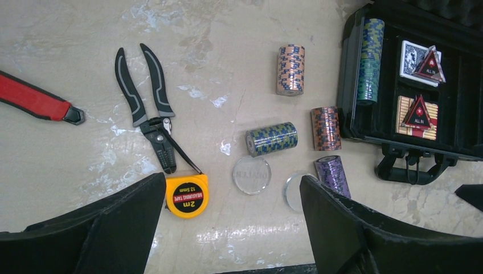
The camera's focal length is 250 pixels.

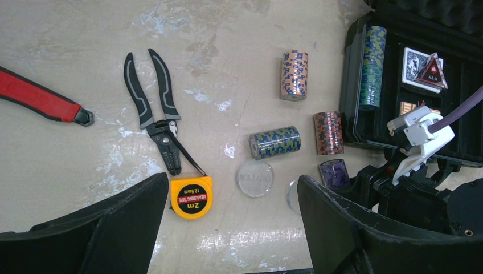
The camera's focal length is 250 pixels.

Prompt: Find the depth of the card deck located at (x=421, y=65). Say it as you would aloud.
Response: Forty-five centimetres

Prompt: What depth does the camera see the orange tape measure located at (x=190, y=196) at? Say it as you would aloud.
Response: Thirty-three centimetres

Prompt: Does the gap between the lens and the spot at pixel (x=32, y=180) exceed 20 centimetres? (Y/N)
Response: Y

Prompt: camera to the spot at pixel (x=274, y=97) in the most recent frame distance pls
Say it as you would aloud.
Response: Thirty-nine centimetres

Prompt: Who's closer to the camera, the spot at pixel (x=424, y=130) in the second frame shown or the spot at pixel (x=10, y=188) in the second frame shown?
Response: The spot at pixel (x=424, y=130) in the second frame shown

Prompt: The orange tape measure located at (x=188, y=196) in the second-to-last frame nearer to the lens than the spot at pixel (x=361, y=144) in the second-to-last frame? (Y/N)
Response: Y

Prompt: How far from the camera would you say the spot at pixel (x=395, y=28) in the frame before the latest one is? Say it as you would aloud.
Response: Forty-one centimetres

